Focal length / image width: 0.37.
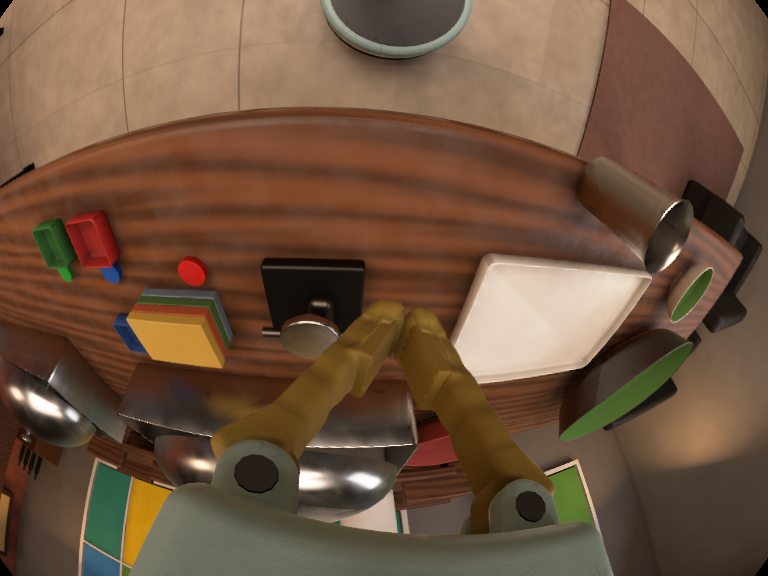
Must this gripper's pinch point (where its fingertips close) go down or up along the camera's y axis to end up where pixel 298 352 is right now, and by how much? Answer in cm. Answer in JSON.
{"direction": "down", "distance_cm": 5.4}

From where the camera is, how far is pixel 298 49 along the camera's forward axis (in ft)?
2.205

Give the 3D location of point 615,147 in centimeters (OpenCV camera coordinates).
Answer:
(111.7, -67.8, 92.1)

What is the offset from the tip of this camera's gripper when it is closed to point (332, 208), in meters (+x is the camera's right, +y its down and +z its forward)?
(-0.060, -0.100, 0.143)

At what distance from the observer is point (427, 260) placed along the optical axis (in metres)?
0.332

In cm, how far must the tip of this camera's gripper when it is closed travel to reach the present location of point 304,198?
19.2

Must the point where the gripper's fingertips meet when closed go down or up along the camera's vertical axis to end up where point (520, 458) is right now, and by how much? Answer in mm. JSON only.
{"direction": "down", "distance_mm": 30}

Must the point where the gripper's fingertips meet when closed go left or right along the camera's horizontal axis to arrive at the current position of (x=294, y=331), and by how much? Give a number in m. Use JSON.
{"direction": "left", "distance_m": 0.100}

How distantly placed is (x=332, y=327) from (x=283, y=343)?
6.0 cm

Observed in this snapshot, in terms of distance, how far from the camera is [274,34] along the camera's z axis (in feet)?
2.031

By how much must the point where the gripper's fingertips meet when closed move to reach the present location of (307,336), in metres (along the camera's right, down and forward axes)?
(-0.088, 0.032, 0.153)

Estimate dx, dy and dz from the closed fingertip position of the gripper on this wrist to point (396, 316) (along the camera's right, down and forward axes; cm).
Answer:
(-0.2, -0.7, -1.7)

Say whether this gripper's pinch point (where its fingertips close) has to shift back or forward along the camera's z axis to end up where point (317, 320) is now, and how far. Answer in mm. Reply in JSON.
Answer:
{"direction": "forward", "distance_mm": 143}

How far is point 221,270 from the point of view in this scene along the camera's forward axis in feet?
1.018

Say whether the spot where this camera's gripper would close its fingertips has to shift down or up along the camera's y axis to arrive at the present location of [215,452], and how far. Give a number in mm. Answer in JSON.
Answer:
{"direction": "down", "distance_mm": 20}

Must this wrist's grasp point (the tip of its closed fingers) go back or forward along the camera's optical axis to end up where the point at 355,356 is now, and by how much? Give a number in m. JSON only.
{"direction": "back", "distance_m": 0.041}

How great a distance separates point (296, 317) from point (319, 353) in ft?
0.182

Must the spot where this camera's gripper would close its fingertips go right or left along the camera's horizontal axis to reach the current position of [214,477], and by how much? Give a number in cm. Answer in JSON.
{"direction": "left", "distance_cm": 4.1}

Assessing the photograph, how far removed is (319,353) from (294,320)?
0.181ft

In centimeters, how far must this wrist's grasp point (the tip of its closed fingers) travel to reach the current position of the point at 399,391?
38.2
